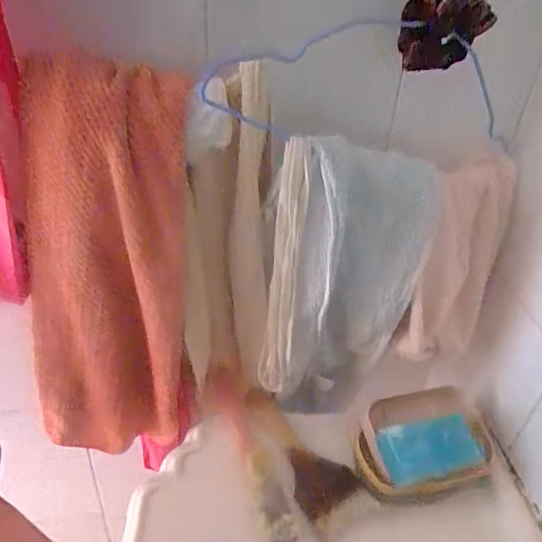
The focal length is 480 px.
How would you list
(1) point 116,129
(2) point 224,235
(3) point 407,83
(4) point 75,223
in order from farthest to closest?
(2) point 224,235 > (3) point 407,83 > (4) point 75,223 > (1) point 116,129

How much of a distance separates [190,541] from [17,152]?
385 millimetres

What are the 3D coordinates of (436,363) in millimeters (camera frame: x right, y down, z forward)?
(204, 114, 595)

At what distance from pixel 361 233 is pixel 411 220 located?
2.07 inches

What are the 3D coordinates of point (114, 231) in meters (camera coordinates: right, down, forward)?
(-0.136, -0.035, 0.419)

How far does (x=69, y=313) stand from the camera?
1.557 feet

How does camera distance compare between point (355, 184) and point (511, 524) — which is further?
point (511, 524)

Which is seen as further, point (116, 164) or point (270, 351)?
point (270, 351)

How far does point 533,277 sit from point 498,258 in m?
0.042

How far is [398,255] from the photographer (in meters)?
0.475

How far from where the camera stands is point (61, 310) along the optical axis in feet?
1.555

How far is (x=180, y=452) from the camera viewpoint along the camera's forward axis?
54.8 centimetres

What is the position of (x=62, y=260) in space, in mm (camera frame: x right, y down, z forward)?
(-189, -10, 437)

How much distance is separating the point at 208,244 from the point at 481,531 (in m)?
0.413

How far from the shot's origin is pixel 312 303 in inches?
19.29

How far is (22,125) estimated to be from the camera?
386mm

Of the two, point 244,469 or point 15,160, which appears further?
point 244,469

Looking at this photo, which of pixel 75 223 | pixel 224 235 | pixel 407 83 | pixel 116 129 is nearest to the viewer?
pixel 116 129

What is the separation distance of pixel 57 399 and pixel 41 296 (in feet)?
0.433

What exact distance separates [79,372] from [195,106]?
31.1cm

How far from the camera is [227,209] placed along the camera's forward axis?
0.497 m

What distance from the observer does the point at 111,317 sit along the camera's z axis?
474 millimetres

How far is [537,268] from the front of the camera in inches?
21.57
